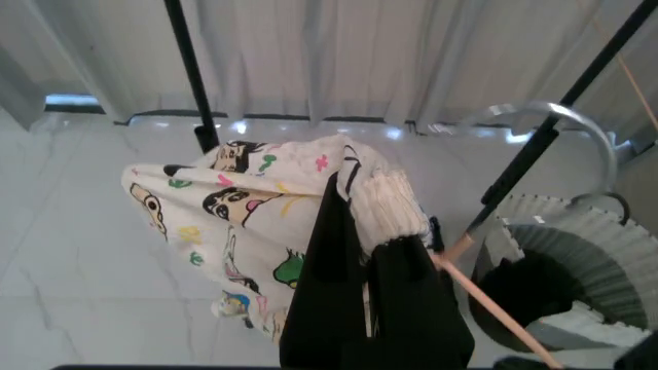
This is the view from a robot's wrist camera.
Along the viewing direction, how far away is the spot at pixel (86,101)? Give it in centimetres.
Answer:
159.5 centimetres.
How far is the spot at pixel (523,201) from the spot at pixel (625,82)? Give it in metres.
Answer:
1.156 metres.
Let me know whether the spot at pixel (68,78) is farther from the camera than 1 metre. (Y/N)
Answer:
Y.
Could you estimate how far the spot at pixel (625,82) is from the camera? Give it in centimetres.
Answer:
156.1 centimetres.
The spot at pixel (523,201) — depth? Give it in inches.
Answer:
38.3 inches.
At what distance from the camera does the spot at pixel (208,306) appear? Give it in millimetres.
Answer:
1155 millimetres.
